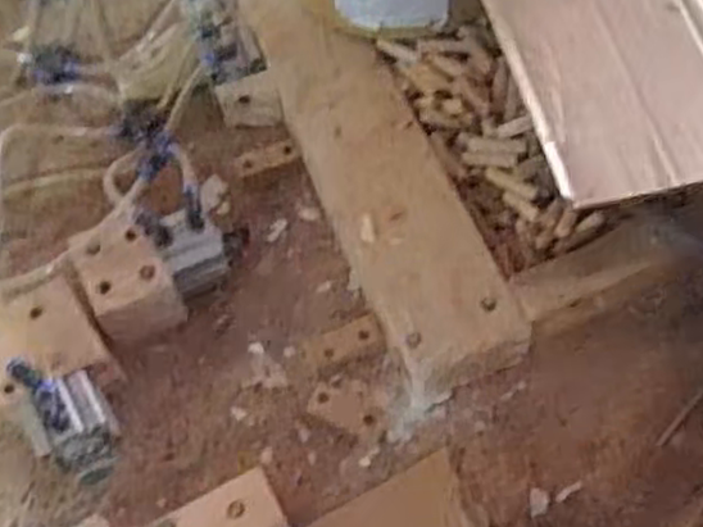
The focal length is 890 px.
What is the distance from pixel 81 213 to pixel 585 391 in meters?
0.470

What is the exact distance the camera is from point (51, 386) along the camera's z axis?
0.647m

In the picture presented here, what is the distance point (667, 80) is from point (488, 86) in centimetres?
18.6

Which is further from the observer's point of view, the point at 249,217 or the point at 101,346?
the point at 249,217

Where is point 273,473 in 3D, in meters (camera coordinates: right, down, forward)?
(-0.059, 0.161, 0.694)

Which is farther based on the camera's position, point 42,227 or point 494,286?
point 42,227

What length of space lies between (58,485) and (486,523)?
12.87 inches

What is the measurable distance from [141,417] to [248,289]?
13.7 centimetres

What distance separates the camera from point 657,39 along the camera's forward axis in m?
0.649

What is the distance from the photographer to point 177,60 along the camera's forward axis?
2.750 ft

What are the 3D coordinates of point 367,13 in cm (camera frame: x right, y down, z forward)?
(1.4, -22.1, 77.7)

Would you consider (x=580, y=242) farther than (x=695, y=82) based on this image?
Yes

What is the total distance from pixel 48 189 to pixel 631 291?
52.6 centimetres

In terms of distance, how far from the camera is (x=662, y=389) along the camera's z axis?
715mm

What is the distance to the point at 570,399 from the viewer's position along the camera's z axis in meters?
0.714

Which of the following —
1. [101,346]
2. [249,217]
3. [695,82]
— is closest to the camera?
[695,82]

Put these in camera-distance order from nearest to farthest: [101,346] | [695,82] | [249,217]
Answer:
1. [695,82]
2. [101,346]
3. [249,217]

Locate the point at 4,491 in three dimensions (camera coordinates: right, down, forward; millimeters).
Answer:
(-263, 173, 699)

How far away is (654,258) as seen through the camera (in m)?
0.717

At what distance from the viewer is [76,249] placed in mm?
721

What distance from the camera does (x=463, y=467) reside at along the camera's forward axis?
2.256ft

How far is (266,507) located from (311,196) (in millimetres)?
283

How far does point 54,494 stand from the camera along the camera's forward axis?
2.287 ft
